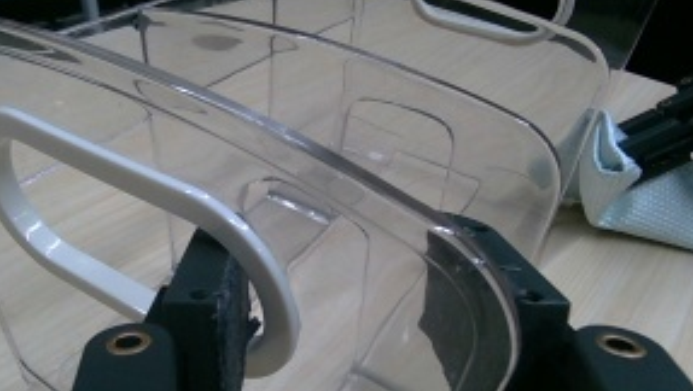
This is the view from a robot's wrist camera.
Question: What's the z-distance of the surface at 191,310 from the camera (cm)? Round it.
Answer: 7 cm.

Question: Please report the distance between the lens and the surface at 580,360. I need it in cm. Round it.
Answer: 7 cm.

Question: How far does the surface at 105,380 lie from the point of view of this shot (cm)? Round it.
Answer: 6 cm.

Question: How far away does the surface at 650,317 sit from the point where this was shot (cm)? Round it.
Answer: 26 cm.

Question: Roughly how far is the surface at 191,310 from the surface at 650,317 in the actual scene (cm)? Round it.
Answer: 26 cm.

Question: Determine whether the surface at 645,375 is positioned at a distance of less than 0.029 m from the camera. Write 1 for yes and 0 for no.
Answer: 0

